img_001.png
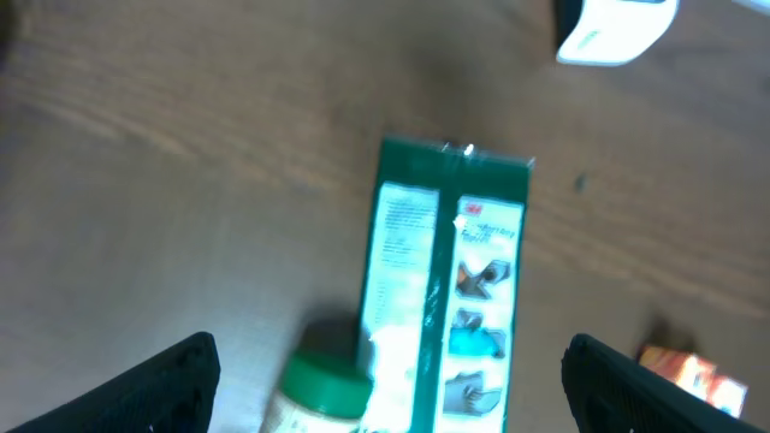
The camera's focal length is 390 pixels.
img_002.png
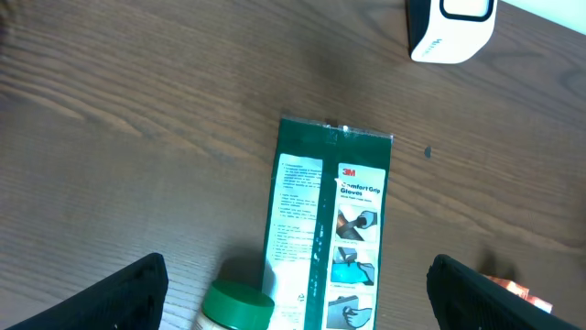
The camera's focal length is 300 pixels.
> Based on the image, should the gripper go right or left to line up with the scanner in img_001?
right
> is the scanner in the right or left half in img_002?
right
